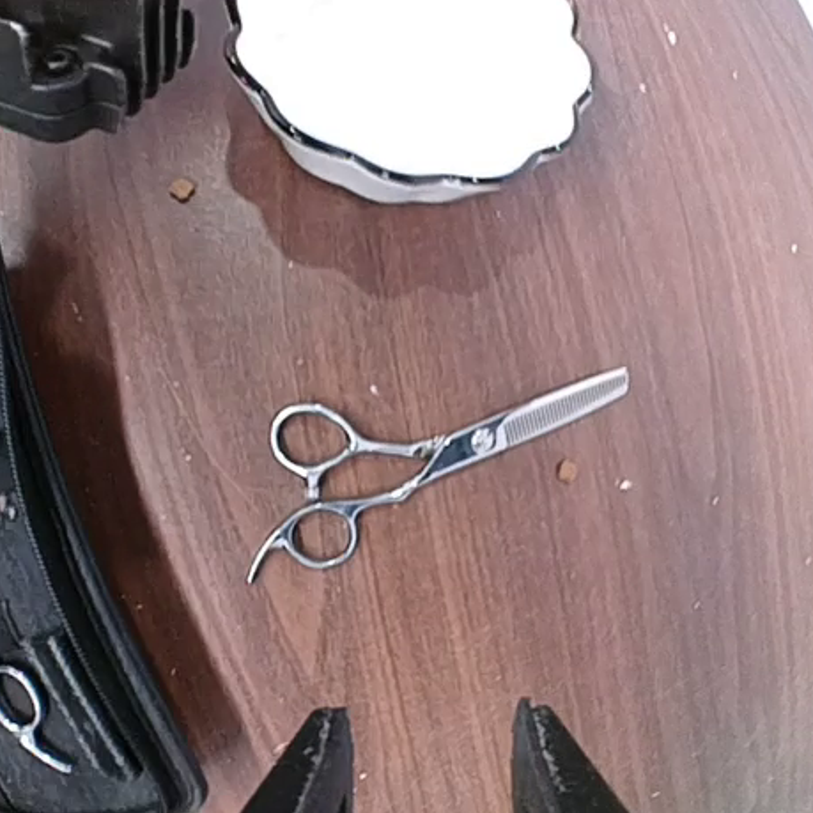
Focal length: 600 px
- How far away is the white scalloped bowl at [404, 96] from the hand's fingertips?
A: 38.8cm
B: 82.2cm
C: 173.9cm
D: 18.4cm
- D
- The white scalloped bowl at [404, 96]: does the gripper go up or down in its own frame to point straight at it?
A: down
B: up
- B
